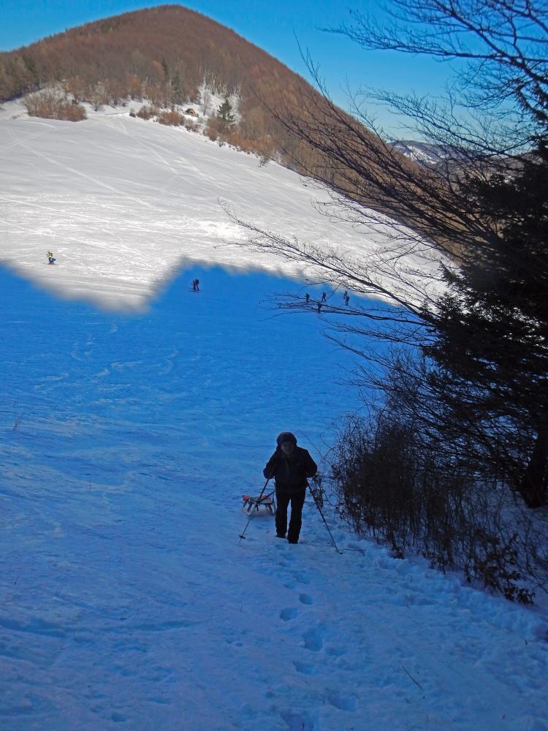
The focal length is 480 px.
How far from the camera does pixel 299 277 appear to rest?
115ft

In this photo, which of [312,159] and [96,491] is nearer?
[312,159]

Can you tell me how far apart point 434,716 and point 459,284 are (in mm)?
3178

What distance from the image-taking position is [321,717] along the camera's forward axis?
279 cm

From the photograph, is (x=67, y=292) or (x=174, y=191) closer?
(x=67, y=292)

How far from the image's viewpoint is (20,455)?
7.63m

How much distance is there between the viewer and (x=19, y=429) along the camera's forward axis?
8.99 metres

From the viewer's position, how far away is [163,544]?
5.19m

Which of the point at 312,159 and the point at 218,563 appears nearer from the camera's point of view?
the point at 312,159

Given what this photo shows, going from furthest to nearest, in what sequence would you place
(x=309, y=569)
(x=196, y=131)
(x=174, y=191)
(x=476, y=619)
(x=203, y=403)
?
(x=196, y=131) → (x=174, y=191) → (x=203, y=403) → (x=309, y=569) → (x=476, y=619)

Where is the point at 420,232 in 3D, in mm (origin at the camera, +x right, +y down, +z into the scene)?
(1129, -1027, 3705)

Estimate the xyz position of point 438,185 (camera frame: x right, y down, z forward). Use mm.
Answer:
(1212, -1325, 3537)

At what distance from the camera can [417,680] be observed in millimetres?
3252

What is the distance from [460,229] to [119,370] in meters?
13.0

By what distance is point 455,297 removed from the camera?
5.09 m

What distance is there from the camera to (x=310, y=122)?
11.7 ft

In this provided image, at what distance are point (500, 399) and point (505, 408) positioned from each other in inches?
4.5

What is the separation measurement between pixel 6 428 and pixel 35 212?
107 feet

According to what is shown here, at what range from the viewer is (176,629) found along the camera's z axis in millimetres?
3480

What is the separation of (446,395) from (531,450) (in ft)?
5.42

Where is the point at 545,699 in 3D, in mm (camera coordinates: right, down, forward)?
(1788, 2202, 3168)

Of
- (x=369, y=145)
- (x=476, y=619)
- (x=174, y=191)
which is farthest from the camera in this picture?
(x=174, y=191)

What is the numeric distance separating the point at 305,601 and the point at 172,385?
424 inches
